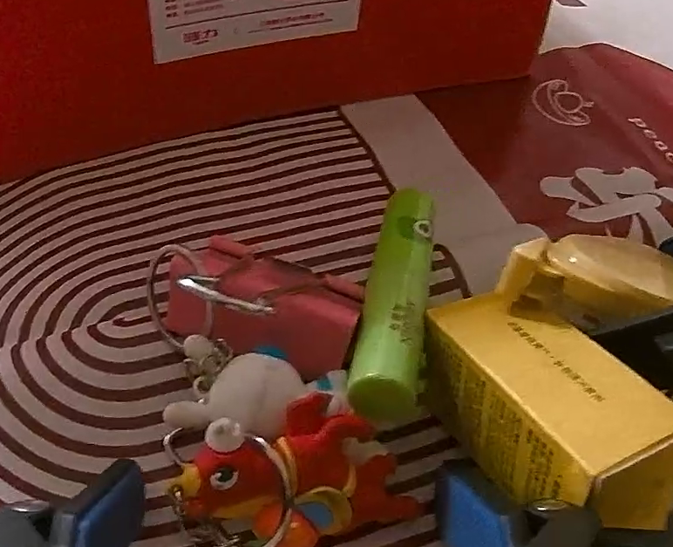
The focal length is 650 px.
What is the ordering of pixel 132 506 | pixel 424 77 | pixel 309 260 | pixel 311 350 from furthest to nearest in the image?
pixel 424 77 > pixel 309 260 > pixel 311 350 > pixel 132 506

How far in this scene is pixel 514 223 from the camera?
224 millimetres

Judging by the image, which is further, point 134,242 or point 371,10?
point 371,10

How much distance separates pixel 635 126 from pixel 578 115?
0.092ft

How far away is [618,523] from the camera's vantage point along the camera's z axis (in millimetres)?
112

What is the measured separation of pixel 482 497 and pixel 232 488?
5.5cm

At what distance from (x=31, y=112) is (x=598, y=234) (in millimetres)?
203

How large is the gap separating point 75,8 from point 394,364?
150 millimetres

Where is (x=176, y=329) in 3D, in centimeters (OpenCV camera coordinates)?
(-4.2, 1.4, 16.6)

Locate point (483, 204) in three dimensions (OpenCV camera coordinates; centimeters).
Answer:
(5.3, -2.5, 23.1)

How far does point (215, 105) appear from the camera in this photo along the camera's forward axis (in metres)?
0.243

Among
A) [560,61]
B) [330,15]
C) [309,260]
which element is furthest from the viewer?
[560,61]

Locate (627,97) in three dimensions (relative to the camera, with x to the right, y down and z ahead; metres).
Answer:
(0.141, -0.086, 0.286)

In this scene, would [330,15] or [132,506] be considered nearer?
[132,506]

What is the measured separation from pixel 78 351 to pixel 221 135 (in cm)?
11.1

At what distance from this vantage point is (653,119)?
10.87 inches

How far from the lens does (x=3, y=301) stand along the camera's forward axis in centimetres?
18.8

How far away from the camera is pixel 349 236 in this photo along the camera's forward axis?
0.214 m

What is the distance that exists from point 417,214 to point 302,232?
43mm

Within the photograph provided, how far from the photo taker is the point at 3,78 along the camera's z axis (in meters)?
0.195

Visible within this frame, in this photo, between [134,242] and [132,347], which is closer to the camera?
[132,347]

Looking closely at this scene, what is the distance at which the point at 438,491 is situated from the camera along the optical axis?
13.1cm

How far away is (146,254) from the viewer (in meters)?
0.204
